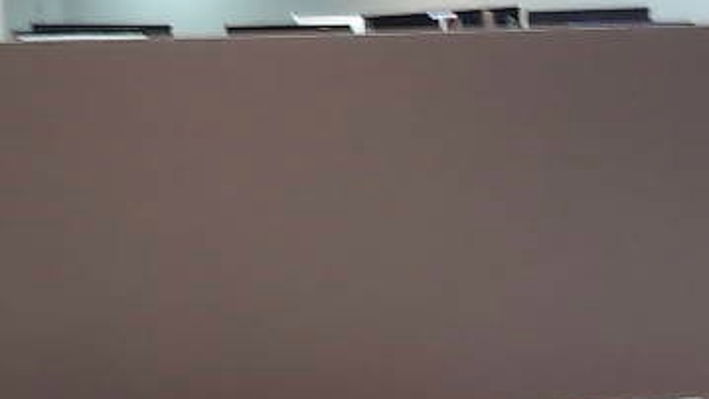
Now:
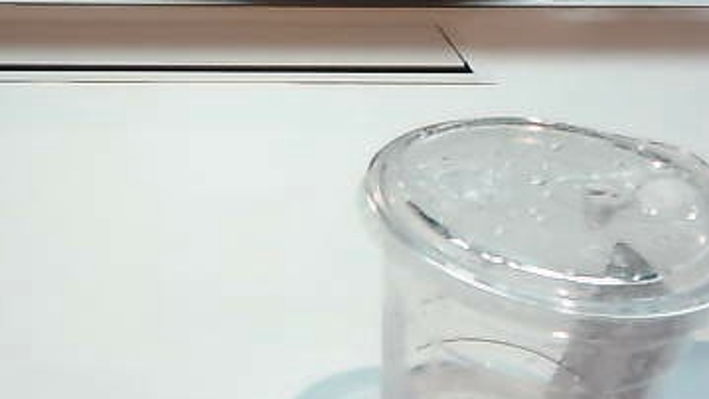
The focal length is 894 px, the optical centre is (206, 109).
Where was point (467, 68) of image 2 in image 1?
out of view
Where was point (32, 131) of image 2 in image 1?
out of view
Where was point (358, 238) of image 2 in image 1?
out of view
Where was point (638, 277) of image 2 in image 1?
out of view
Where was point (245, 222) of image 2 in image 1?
out of view
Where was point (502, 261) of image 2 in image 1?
out of view
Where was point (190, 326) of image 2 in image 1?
out of view
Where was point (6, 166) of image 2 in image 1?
out of view
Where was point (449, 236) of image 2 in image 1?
out of view
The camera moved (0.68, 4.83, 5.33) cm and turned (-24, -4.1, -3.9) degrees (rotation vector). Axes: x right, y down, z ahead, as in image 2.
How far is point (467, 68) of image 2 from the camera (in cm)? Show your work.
In image 1: out of view, so can't triangulate
Estimated depth ≈ 63.5 cm
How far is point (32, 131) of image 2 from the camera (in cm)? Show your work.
In image 1: out of view, so can't triangulate
Estimated depth ≈ 53.9 cm
